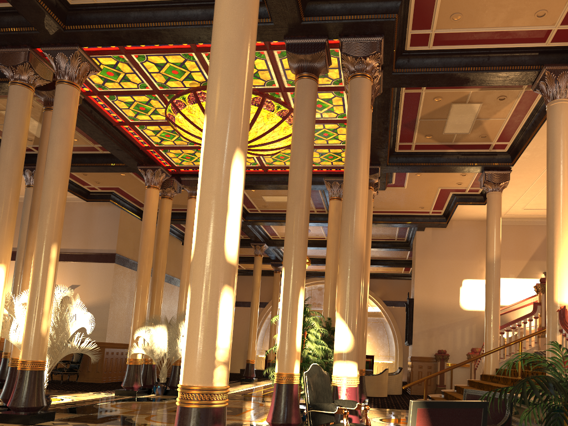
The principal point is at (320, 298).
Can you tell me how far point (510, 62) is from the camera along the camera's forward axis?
780 cm

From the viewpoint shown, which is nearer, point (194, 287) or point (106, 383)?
point (194, 287)

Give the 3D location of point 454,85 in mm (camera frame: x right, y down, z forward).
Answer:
(2224, -3668, 8274)

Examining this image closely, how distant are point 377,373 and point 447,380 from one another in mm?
11326

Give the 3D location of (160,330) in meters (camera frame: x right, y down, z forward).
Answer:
(-4.15, 0.82, 12.41)

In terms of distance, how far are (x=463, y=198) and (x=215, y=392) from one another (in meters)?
12.7

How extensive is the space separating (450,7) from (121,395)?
34.6 feet

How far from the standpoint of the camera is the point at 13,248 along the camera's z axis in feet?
55.0

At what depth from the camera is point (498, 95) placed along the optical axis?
9.09 meters

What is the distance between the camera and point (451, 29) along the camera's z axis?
7.34 metres

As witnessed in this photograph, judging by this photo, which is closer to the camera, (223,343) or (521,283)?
(223,343)

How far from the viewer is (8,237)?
7.65m

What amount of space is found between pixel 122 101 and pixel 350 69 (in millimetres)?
5269

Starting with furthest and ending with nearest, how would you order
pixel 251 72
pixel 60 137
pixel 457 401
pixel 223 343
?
pixel 60 137
pixel 251 72
pixel 223 343
pixel 457 401

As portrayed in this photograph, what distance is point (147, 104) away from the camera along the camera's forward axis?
995 cm

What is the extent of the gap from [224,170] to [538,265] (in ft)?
51.2

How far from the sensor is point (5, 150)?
769 cm

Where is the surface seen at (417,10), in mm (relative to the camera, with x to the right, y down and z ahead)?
(1330, -4177, 6979)

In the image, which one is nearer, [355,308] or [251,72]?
[251,72]

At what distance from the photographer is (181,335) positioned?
41.0ft

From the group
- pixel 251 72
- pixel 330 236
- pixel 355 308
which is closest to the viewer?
pixel 251 72

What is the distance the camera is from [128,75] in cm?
893

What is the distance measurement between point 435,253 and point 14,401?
13.8 m
